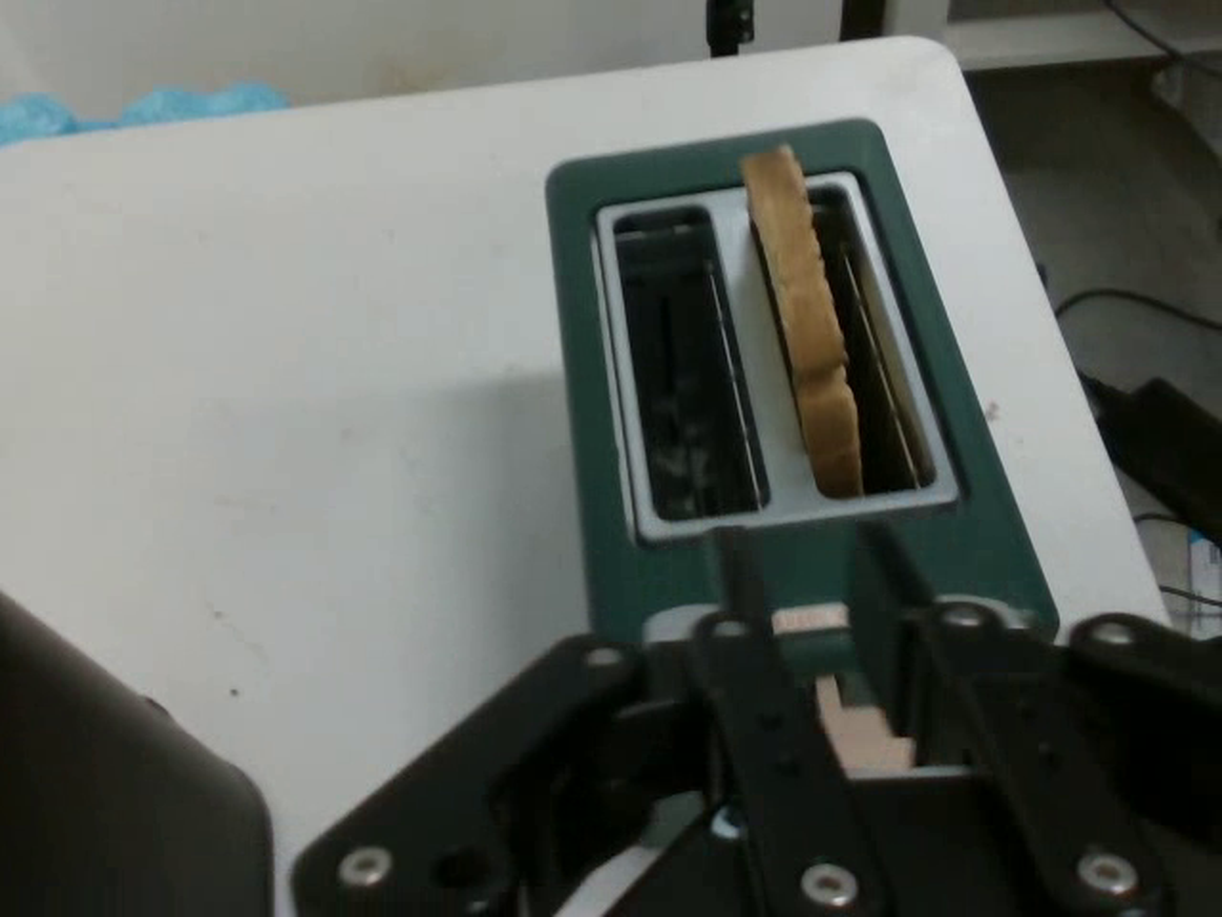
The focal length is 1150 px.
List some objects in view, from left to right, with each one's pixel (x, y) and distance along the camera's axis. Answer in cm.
blue plastic bag: [35, 115]; 84.3 cm
bread slice: [781, 214]; 32.9 cm

